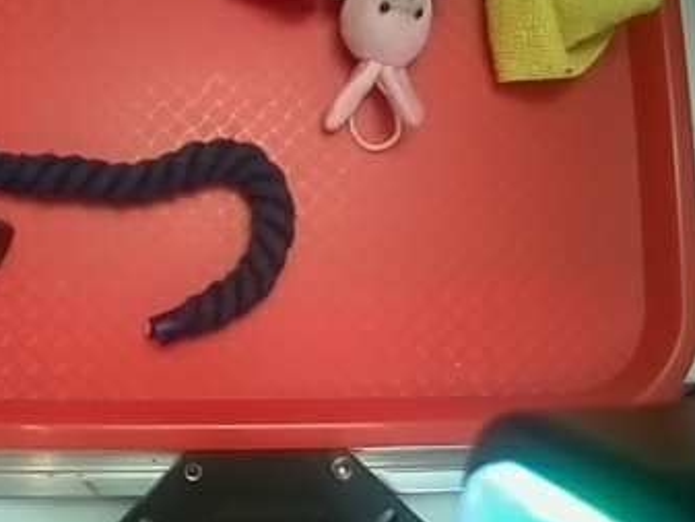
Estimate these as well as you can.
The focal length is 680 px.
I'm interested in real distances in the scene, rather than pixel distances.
Q: How far do you reckon point (139,273) is from point (366,44)? Round it.
A: It comes to 5 inches.
Q: Under 29 inches from the camera, point (419,62)? (Y/N)
A: Y
Q: What is the depth value of point (139,273)? Round it.
A: The camera is 11 inches from point (139,273).
